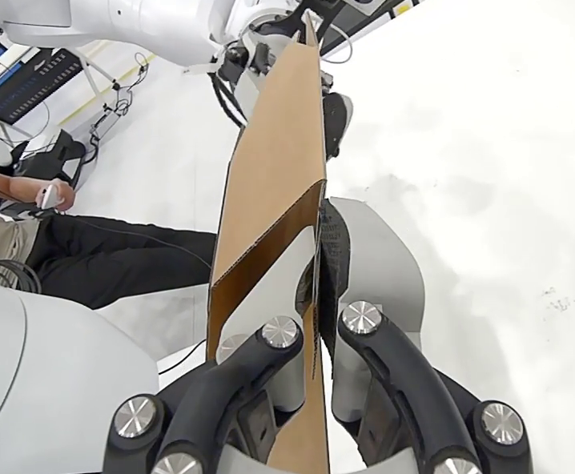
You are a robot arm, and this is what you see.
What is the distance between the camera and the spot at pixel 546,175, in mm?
Around 377 millimeters.
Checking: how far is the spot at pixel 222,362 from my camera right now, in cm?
It's roughly 9 centimeters from the lens.
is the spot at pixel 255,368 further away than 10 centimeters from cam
Nope
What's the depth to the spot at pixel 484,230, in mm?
The depth is 390 millimeters.
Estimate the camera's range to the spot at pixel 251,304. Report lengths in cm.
Somewhere near 10 centimeters.
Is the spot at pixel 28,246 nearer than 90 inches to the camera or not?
Yep
